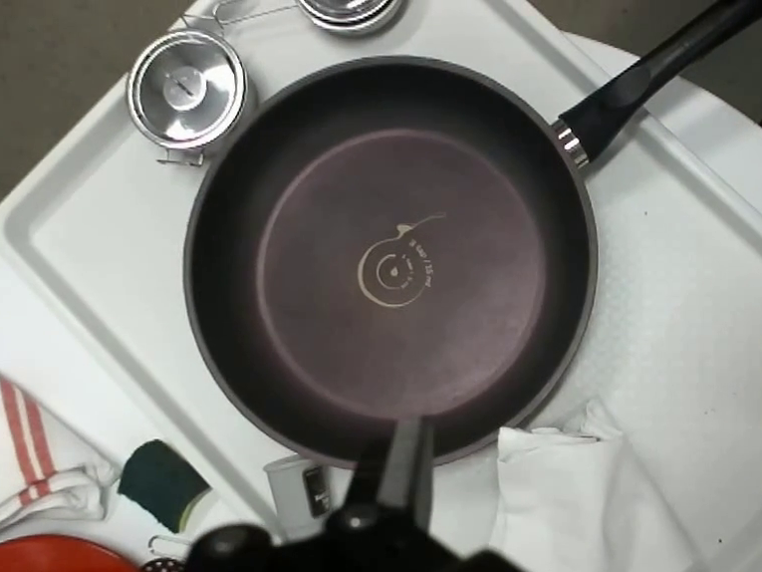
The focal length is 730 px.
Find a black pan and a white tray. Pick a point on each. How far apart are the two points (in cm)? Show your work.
Black pan: at (397, 264), depth ≈ 60.9 cm
White tray: at (688, 328), depth ≈ 57.5 cm
Difference across the image ≈ 23.9 cm
Depth difference = 60.9 − 57.5 = 3.4 cm
Total distance = √(difference across the image² + depth difference²) = √(23.9² + 3.4²) = 24.1 cm
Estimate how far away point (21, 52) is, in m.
1.510
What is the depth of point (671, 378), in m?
0.574
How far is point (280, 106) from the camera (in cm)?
58.3
